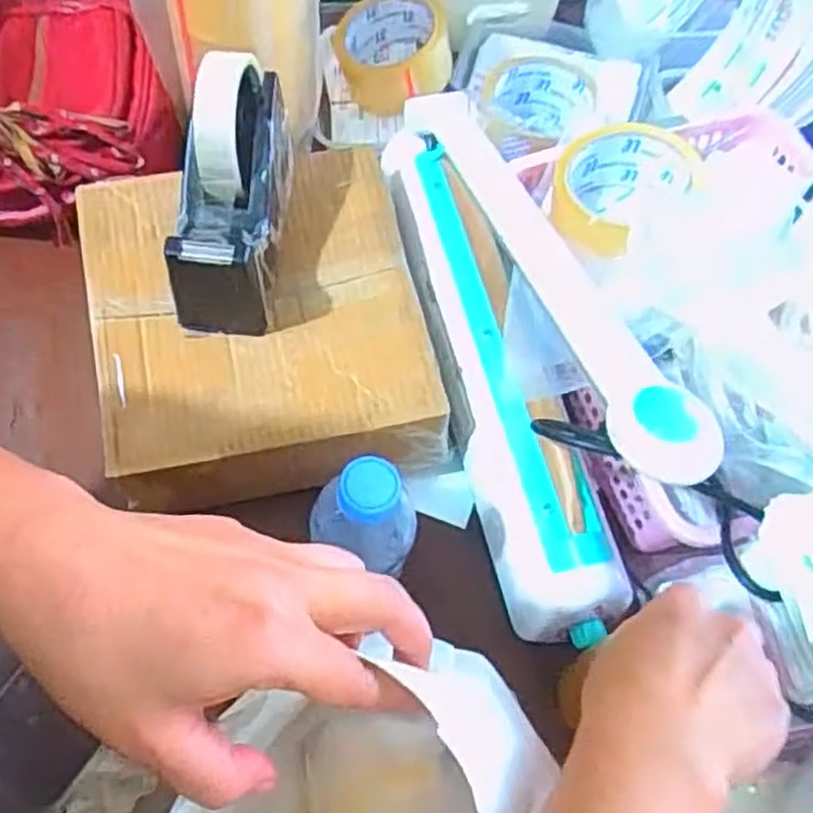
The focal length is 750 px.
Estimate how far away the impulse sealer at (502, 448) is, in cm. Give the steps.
Endpoints: (450, 94), (597, 633)
Physical size ≈ 36.6 cm
Apparent size = sqrt((597 - 450)^2 + (633 - 94)^2) = 559 px
Depth = focal length * physical size / apparent size = 750 * 36.6 / 559 = 49.1 cm
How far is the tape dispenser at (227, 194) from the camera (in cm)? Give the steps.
Endpoints: (248, 53), (209, 334)
Physical size ≈ 18.2 cm
Apparent size = sqrt((248 - 209)^2 + (334 - 53)^2) = 284 px
Depth = focal length * physical size / apparent size = 750 * 18.2 / 284 = 48.1 cm
